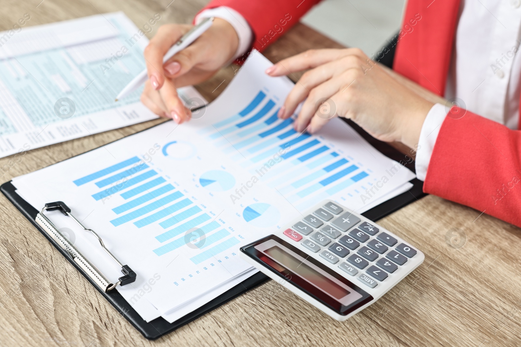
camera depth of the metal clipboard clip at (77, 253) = 0.468 meters
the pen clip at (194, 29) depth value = 0.659 meters
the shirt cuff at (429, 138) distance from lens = 0.586 meters
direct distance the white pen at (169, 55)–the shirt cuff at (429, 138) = 0.266 meters
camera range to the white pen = 0.638 meters
